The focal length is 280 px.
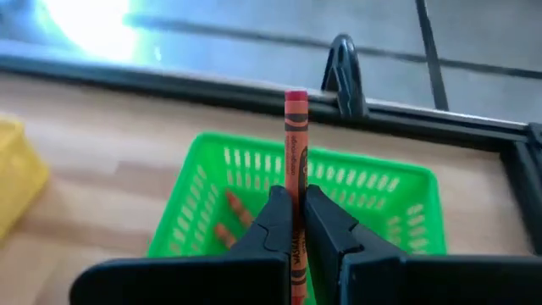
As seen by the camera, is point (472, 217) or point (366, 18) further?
point (366, 18)

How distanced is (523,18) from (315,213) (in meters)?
2.789

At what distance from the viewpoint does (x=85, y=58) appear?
0.275m

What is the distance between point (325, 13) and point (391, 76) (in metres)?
0.708

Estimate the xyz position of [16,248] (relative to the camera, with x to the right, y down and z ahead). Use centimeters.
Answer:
(-18.0, 6.7, 18.9)

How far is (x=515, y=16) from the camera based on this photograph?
6.534 ft

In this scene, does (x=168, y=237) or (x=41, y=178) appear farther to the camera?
(x=41, y=178)

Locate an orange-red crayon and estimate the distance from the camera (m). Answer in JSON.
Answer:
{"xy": [295, 145], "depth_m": 0.100}

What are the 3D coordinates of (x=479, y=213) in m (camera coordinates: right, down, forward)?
(0.161, 0.049, 0.216)

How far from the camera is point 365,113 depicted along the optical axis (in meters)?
0.234

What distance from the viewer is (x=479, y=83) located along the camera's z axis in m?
1.585

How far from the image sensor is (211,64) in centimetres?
155.4

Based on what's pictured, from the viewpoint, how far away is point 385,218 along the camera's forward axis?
19.8 cm

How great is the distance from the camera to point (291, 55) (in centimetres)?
162.3

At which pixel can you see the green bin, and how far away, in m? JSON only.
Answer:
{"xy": [372, 199], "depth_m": 0.197}

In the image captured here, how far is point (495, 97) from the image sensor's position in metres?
1.529

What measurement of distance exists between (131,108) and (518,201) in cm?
34.6

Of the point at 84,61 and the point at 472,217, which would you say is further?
the point at 84,61

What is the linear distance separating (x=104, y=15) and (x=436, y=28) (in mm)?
2230
